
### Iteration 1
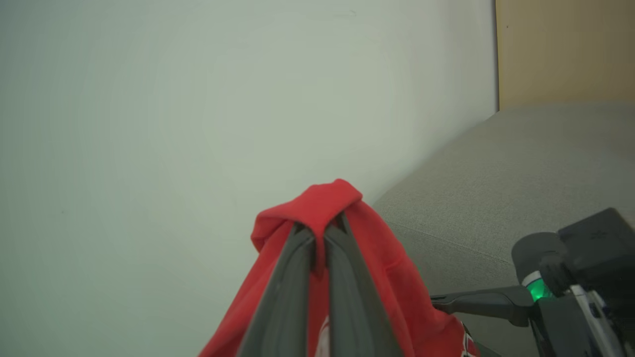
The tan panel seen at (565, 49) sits 91.1 cm from the camera.
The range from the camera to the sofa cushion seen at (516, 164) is 60.2 cm.

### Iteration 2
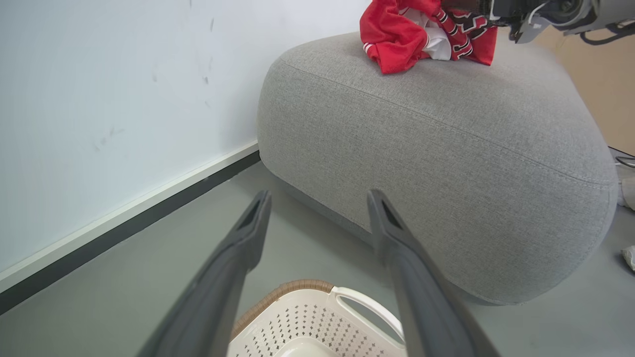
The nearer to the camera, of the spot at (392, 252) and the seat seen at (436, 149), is the spot at (392, 252).
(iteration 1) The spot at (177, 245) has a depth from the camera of 51.7 cm.
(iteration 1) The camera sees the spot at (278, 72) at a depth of 58.7 cm.
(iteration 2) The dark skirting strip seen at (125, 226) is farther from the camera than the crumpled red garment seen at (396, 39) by 10.8 cm.
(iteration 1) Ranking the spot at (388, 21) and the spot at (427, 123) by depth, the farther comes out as the spot at (427, 123).
